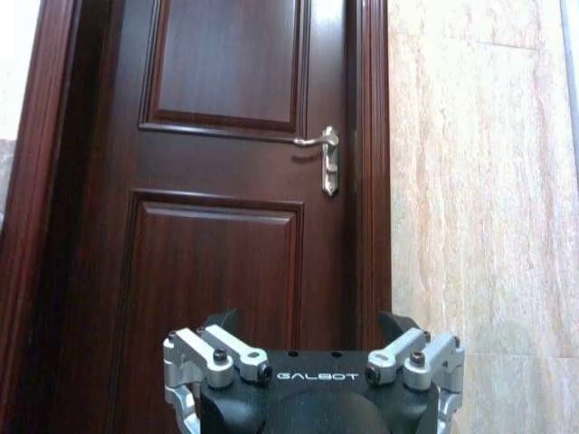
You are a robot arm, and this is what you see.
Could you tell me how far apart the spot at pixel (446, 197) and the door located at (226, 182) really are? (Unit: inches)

21.8 in.

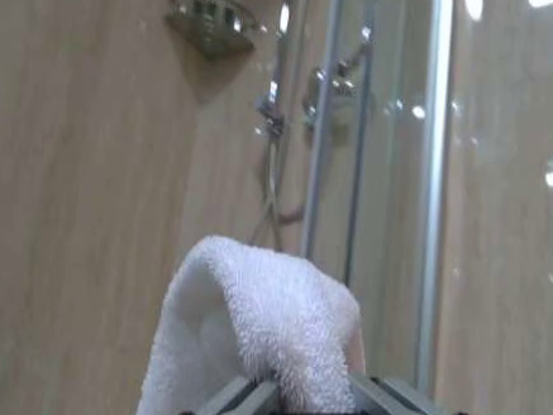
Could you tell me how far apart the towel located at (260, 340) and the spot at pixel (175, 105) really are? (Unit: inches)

52.5 in.

